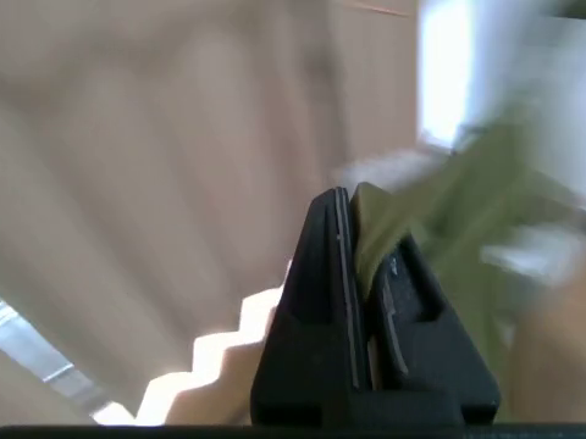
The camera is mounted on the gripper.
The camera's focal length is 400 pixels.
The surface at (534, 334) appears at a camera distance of 103.1 cm.
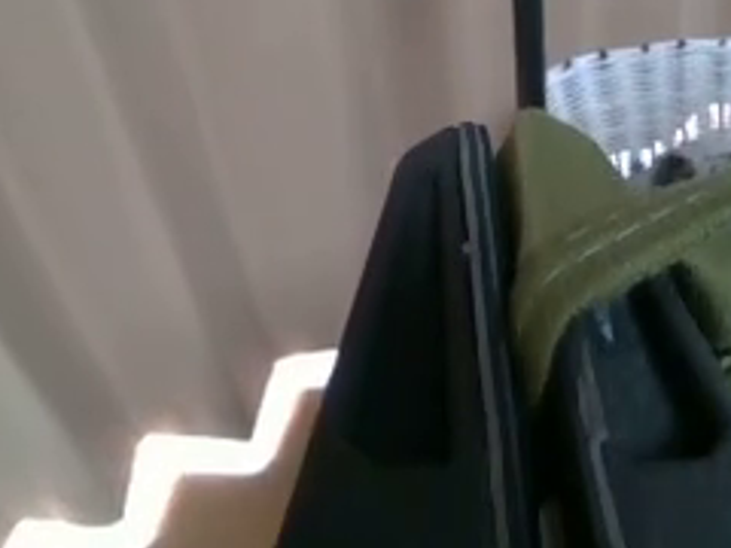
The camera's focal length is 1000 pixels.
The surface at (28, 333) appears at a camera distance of 93.9 cm.
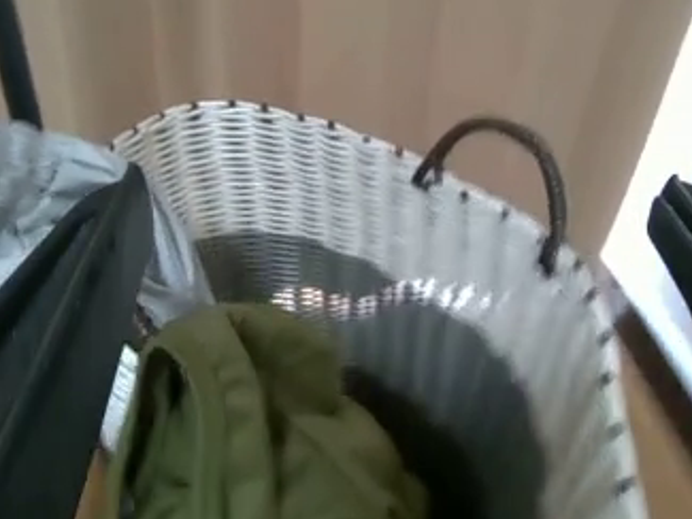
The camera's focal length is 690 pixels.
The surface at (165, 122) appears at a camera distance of 64.5 cm.
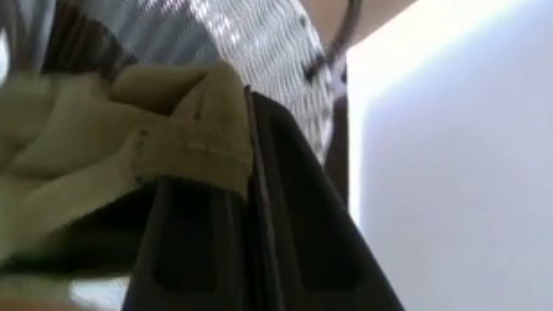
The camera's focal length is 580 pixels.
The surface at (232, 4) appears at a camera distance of 60.2 cm.
